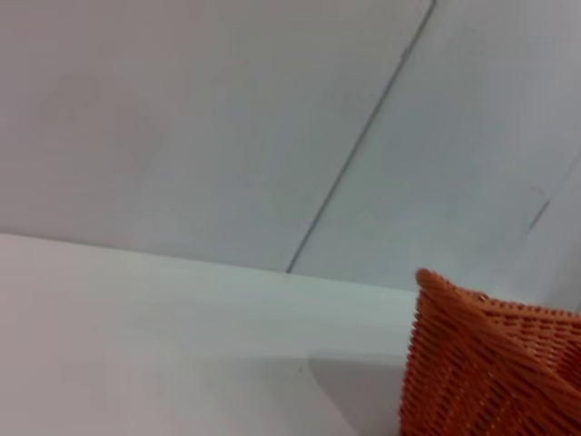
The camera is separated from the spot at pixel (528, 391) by 26.7 cm.
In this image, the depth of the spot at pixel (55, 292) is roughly 33.5 cm.
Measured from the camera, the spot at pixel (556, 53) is 56.0 cm away.
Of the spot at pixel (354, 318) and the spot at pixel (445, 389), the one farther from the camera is the spot at pixel (354, 318).
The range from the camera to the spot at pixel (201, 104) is 39.2 cm.
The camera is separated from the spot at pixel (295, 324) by 44.5 cm.
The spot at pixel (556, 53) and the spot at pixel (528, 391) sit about 41.6 cm from each other.
